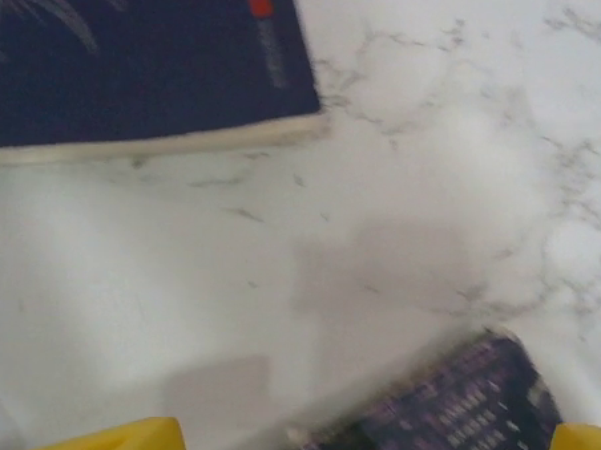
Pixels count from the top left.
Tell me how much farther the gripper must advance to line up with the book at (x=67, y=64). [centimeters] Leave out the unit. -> 8.1
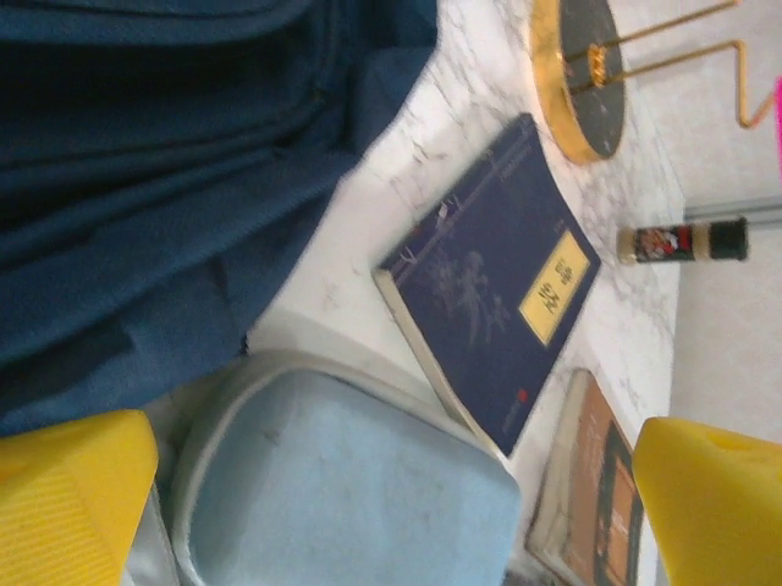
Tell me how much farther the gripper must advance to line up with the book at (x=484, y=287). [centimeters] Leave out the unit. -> 17.2
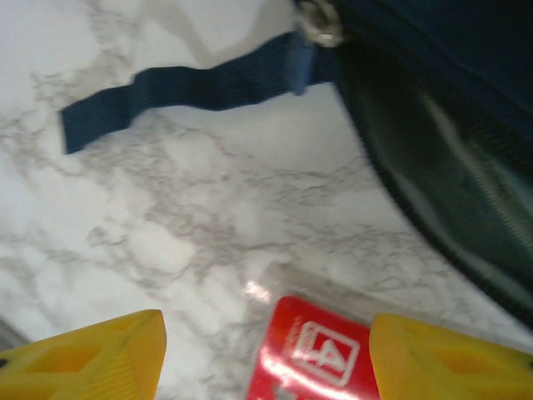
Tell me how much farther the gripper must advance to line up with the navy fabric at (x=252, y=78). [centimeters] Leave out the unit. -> 7.7
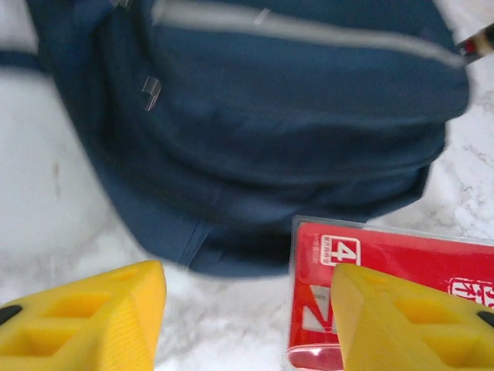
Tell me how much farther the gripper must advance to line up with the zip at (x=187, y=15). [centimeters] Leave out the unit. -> 11.0
